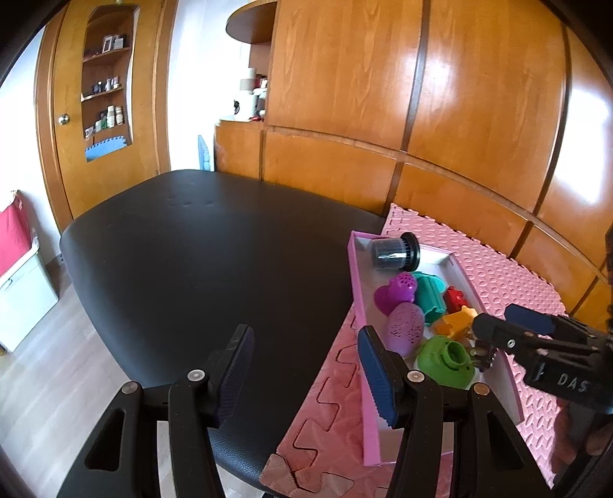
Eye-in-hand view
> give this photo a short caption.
grippers over a bin of colorful objects
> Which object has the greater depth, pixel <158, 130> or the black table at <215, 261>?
pixel <158, 130>
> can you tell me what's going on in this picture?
black grippers reach over a dark table and a pink-edged bin of colorful objects, in a room with wooden cabinets and a wooden door.
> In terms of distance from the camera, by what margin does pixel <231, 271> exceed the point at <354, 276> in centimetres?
5.9
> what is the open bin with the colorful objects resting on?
pink foam mats
